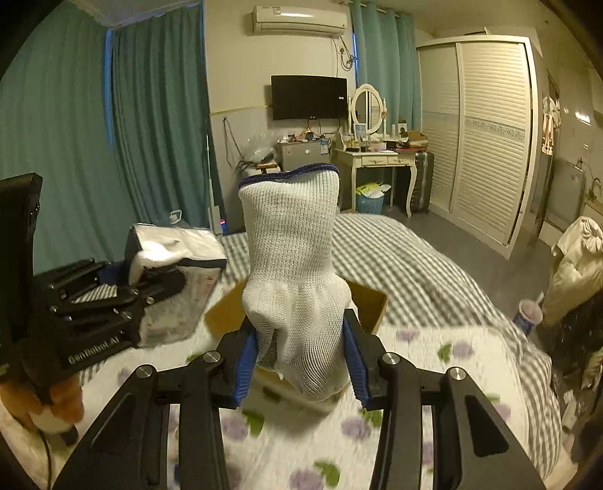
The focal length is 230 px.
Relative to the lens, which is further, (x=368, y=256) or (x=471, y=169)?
(x=471, y=169)

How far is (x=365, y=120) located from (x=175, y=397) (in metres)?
2.488

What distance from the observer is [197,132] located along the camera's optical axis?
1759 millimetres

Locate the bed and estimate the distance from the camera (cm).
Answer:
(433, 264), 50.5 cm

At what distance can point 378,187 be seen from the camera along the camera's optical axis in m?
2.175

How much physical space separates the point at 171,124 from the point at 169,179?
0.517 meters

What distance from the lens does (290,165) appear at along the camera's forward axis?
1.735 m

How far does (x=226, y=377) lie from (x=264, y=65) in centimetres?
228.8

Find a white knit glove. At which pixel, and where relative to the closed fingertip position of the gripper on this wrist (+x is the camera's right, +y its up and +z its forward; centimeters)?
[294,271], offset (-0.4, 2.7, -1.4)

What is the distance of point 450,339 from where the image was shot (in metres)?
0.348

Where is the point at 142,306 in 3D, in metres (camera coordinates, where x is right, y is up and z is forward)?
(-0.095, -0.032, 0.115)

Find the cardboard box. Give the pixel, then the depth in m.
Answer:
[371,301], 0.362 m

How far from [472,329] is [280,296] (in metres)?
0.436

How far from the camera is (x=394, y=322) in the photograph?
16.36 inches

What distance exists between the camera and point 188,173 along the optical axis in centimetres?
189.9

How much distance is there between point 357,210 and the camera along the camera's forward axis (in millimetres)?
2149

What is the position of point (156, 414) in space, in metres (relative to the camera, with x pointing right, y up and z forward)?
(-0.048, -0.054, 0.053)

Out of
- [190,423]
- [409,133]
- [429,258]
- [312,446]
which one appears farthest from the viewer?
[409,133]

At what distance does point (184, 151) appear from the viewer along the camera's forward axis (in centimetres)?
179.4

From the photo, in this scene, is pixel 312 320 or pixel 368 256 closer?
pixel 312 320
